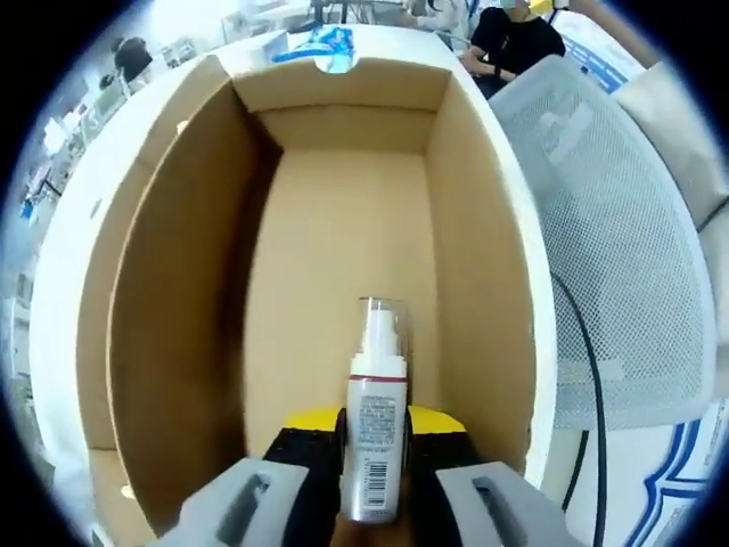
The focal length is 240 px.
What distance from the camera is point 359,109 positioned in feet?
0.449

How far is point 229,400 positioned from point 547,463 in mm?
263

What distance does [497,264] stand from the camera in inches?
3.35

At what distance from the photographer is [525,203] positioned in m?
0.190

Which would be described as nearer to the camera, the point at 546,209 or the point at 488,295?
the point at 488,295

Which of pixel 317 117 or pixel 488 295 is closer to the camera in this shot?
pixel 488 295

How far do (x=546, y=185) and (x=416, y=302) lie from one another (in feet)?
0.745

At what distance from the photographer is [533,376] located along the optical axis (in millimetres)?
61

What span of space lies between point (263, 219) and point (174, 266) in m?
0.082

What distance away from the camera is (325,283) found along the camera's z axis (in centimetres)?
15.1

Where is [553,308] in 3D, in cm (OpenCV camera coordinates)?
(15.3, 1.0, 16.6)

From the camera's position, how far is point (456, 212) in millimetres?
124

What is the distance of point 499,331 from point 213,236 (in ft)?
0.527

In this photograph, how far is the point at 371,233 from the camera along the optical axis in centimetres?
16.2

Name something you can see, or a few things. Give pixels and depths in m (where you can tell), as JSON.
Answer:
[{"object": "small spray bottle", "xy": [376, 439], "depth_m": 0.092}, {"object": "open shoe box", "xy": [171, 296], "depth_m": 0.087}, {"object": "mesh chair", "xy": [616, 228]}]

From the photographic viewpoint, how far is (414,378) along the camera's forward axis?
0.142m

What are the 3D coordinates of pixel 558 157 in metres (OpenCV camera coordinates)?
(0.217, -0.166, 0.187)

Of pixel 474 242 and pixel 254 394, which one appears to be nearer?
pixel 474 242
